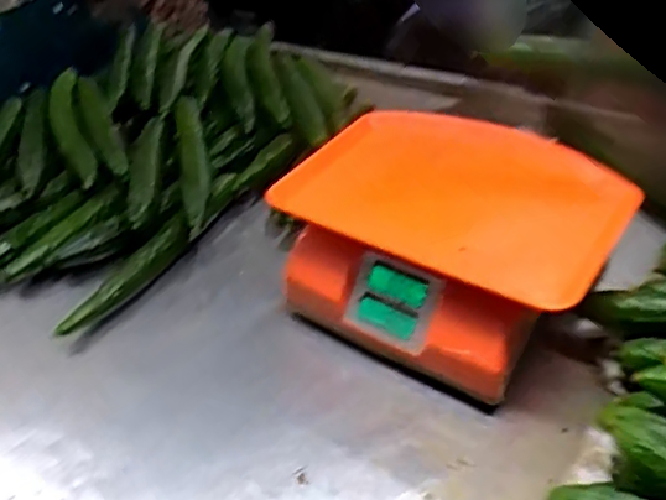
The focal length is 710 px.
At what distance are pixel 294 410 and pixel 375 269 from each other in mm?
147

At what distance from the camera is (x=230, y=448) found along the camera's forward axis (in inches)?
23.93

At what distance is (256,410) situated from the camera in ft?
2.098

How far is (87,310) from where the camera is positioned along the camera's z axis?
0.714 meters

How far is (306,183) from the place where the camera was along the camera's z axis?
69.2cm

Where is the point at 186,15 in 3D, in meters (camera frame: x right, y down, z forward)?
(-0.265, -0.424, 1.287)

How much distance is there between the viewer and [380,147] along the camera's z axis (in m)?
0.708

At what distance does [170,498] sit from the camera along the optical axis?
574 mm

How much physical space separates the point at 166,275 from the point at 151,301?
0.119 ft

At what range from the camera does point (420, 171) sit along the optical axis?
27.65 inches

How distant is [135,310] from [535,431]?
41.1 centimetres

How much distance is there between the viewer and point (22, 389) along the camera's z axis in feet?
2.180

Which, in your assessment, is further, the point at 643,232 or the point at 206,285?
the point at 643,232

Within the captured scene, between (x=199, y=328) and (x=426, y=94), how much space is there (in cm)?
50.5

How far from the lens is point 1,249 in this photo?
778 mm

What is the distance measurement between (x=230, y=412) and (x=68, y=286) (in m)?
0.261

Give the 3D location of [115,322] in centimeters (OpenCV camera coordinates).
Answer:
(-22.2, 7.4, 72.8)

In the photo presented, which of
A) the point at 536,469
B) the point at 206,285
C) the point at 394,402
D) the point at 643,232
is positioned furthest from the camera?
the point at 643,232

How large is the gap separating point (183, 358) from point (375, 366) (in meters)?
0.186

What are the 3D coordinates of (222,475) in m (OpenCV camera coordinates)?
(-0.092, 0.187, 0.588)

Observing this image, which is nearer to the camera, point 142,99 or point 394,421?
point 394,421

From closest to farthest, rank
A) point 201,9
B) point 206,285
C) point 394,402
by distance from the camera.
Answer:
1. point 394,402
2. point 206,285
3. point 201,9
